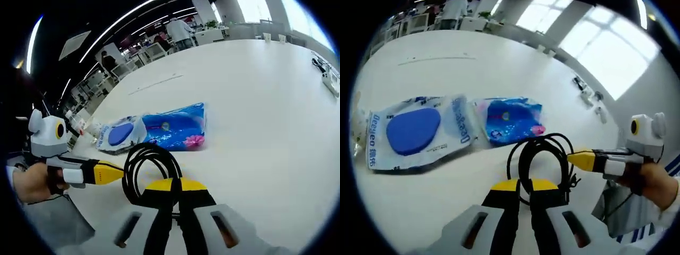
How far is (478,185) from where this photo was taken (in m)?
0.134

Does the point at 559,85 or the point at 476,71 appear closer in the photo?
the point at 476,71

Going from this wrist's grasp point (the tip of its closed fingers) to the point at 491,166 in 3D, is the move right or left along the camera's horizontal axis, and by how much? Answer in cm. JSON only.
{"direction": "left", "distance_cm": 4.2}

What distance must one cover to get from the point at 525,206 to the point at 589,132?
0.393m

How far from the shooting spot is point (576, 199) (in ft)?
0.639

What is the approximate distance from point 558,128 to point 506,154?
6.97 inches

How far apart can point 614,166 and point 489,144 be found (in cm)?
19.1

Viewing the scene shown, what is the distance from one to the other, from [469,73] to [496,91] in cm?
10.0

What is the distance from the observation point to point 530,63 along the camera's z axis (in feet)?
1.682

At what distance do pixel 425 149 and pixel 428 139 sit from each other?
1.6cm

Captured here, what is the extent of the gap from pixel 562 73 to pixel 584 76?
1548mm

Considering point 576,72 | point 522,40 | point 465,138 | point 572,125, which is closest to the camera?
point 465,138

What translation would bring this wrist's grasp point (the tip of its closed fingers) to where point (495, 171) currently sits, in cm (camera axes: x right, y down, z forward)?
(-3.5, 0.9, 3.4)

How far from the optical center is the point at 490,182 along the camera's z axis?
14.4 centimetres

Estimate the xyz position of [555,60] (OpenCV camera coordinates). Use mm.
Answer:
(393, -809, 1056)

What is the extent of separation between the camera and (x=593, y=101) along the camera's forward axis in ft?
2.679

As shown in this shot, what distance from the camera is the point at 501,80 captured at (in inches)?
11.64

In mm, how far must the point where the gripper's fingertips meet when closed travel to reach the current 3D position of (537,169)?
79

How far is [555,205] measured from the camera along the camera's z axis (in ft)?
0.196

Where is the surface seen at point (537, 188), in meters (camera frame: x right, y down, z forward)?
(0.014, 0.047, 0.085)

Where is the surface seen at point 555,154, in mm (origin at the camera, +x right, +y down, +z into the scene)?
(58, 38, 179)

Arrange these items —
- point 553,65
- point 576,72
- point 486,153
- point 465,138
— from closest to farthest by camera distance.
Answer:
point 465,138 → point 486,153 → point 553,65 → point 576,72

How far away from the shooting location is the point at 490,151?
171 millimetres

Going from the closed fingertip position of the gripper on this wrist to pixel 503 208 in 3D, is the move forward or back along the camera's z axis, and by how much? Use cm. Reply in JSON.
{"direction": "back", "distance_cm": 6.5}

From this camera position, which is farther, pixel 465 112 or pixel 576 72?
pixel 576 72

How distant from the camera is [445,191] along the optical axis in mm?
106

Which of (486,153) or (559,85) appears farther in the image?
(559,85)
